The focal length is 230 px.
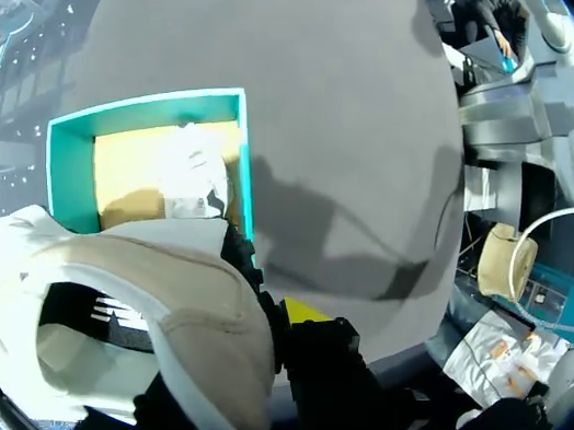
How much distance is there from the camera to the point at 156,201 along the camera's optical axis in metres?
0.360

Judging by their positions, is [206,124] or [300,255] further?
[300,255]

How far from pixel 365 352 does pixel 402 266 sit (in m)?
0.268

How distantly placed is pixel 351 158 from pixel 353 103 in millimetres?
116

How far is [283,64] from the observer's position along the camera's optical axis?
0.376m

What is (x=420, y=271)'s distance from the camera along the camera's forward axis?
53.1cm

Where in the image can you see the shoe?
[117, 314]

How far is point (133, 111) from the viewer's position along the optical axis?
0.780 feet

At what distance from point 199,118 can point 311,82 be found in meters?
0.223

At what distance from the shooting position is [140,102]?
0.216 metres

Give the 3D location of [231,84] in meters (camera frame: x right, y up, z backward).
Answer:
(-0.096, 0.235, -0.362)

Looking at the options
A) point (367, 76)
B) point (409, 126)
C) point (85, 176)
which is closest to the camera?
point (85, 176)

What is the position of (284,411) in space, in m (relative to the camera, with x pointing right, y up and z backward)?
(0.007, -1.550, -1.335)

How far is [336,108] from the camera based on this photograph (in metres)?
0.413

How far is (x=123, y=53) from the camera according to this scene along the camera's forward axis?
0.291m

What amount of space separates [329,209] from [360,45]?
385 mm

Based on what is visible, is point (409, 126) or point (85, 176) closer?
point (85, 176)

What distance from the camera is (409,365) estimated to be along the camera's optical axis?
176.0 centimetres
